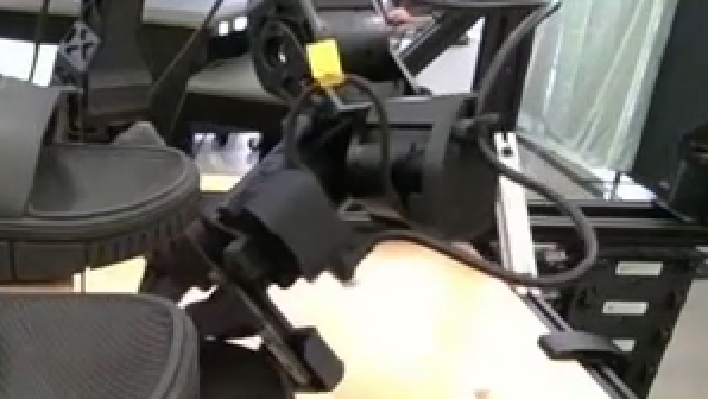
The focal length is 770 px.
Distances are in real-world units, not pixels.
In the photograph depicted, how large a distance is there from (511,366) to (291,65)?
0.905 feet

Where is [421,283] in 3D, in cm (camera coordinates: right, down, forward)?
(5.6, 7.4, 68.7)

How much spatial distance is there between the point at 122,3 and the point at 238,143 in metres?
0.501

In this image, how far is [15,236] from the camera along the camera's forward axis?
0.842ft

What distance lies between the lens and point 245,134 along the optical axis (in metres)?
1.083

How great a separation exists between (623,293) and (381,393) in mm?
423

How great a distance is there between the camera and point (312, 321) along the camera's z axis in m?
0.592

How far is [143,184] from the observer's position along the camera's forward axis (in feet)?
0.979

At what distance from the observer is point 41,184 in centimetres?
29.1

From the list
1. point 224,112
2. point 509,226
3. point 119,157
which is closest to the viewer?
point 119,157

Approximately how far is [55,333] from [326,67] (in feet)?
0.914

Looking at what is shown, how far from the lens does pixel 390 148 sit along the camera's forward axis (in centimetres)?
42.3

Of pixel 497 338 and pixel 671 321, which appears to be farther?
pixel 671 321

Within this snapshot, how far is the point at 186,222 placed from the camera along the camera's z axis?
11.70 inches

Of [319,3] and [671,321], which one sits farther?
[671,321]

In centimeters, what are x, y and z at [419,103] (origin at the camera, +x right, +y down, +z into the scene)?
(3.2, -5.0, 43.0)

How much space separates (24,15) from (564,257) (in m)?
0.796

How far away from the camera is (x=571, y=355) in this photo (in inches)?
23.37

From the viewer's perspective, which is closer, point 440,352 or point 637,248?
point 440,352

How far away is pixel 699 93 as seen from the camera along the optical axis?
3867 millimetres

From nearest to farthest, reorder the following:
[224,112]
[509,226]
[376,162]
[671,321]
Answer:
[376,162] → [509,226] → [671,321] → [224,112]

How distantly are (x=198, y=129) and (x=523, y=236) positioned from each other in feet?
1.738

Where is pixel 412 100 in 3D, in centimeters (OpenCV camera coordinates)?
(2.8, -5.1, 43.2)
